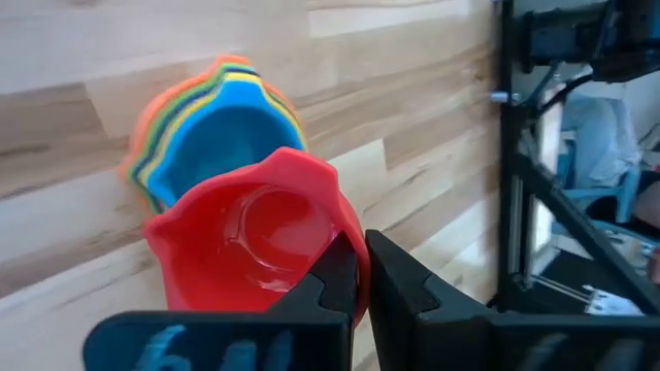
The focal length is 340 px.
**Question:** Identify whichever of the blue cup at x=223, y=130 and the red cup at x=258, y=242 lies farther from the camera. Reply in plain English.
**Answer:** Of the blue cup at x=223, y=130 and the red cup at x=258, y=242, the one sitting further away is the blue cup.

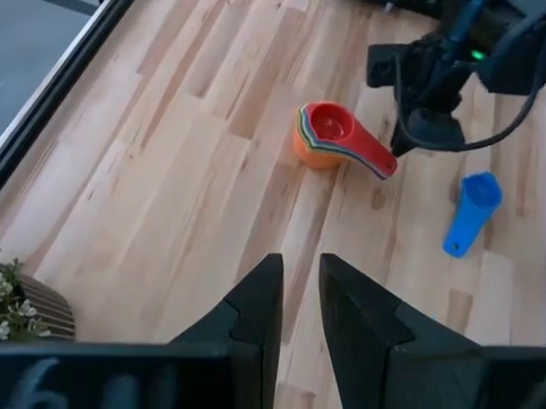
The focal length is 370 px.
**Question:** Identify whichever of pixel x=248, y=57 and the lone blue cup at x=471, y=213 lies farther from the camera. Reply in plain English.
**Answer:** Of pixel x=248, y=57 and the lone blue cup at x=471, y=213, the one sitting further away is pixel x=248, y=57.

